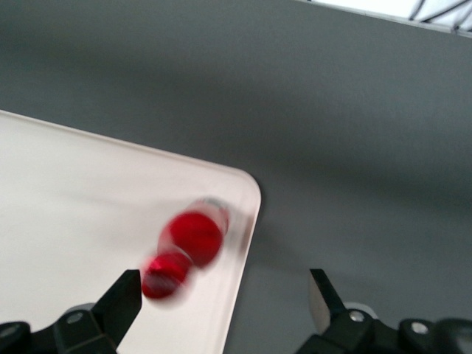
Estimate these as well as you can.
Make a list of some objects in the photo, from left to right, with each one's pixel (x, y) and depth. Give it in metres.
white plastic tray: [79, 209], 0.342 m
red bottle: [194, 237], 0.226 m

